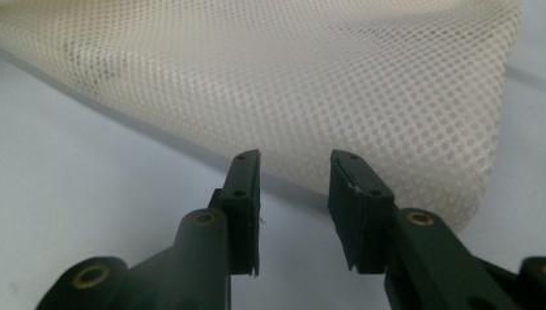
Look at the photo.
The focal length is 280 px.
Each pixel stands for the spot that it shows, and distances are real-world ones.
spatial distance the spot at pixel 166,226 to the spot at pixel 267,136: 7 centimetres
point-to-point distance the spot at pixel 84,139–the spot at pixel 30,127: 4 centimetres
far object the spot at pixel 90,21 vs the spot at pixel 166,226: the spot at pixel 90,21
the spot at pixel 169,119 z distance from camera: 15 centimetres
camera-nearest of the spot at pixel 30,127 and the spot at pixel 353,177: the spot at pixel 353,177
